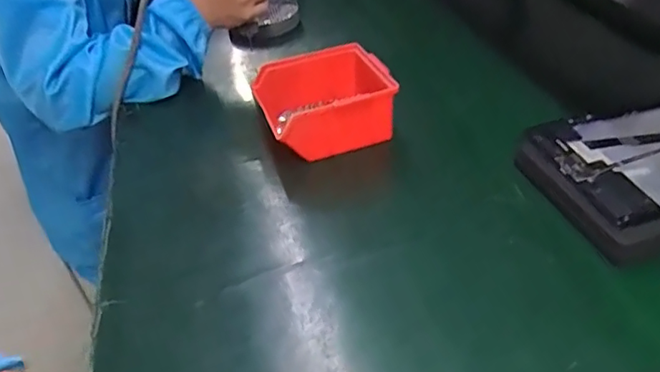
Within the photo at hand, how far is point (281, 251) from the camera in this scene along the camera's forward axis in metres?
0.47

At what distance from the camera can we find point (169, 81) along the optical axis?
69.4 cm

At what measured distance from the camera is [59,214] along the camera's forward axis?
0.96 meters

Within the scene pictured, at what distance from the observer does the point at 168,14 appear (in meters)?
0.66

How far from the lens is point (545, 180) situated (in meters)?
0.49

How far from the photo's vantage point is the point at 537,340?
1.284ft

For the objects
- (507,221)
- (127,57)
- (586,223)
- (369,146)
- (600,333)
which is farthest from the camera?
(127,57)

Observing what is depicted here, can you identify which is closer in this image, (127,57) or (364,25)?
(127,57)

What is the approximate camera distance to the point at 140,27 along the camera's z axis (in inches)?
25.94

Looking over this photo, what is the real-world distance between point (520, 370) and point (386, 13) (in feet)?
2.09

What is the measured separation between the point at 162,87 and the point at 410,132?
329 millimetres

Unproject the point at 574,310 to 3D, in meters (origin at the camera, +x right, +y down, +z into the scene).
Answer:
(0.185, 0.094, 0.409)

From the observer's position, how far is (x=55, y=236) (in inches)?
40.19

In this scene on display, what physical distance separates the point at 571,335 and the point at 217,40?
0.62 m

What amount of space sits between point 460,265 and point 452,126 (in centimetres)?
22.3

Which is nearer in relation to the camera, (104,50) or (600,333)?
(600,333)

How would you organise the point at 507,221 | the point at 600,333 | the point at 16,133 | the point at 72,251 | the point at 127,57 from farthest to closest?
1. the point at 72,251
2. the point at 16,133
3. the point at 127,57
4. the point at 507,221
5. the point at 600,333

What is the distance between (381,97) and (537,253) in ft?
0.68

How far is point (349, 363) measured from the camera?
37.8cm

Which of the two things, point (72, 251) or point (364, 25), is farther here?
point (72, 251)

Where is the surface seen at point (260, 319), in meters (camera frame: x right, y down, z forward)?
(-0.054, 0.104, 0.423)

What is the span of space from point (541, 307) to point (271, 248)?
22.5 cm

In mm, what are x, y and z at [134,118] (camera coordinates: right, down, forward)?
(-251, -87, 699)
